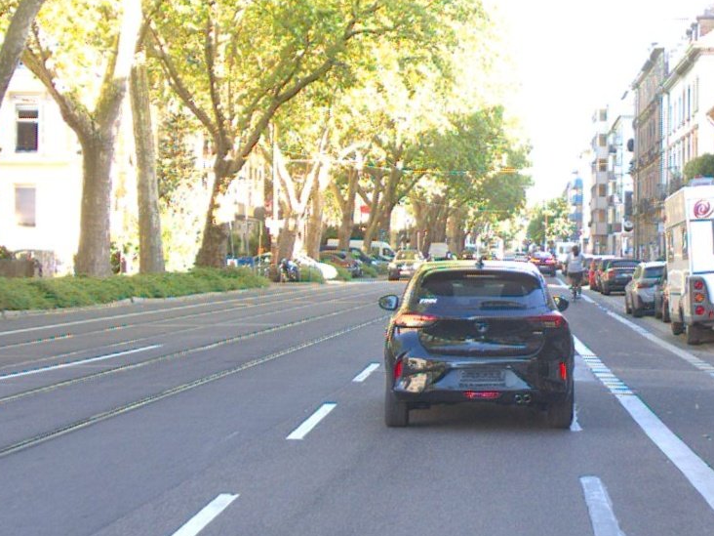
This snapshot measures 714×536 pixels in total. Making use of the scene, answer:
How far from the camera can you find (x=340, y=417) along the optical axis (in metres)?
15.0

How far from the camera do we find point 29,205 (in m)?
80.8

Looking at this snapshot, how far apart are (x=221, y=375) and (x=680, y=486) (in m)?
10.3

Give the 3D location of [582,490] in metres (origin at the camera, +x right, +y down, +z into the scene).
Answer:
(1.49, 1.40, 10.31)

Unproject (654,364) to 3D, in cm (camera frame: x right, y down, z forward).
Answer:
(435, 135, 2279)

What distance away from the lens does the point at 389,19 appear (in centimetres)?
5726

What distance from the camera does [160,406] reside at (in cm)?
1604

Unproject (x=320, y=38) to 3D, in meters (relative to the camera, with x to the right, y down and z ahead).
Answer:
(-1.35, -8.14, 59.07)

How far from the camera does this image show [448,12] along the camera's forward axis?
5833cm

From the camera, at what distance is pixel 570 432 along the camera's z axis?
1372cm

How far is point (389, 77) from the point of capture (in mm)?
64807

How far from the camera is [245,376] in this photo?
64.8 feet

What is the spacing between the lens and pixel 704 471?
37.1 ft
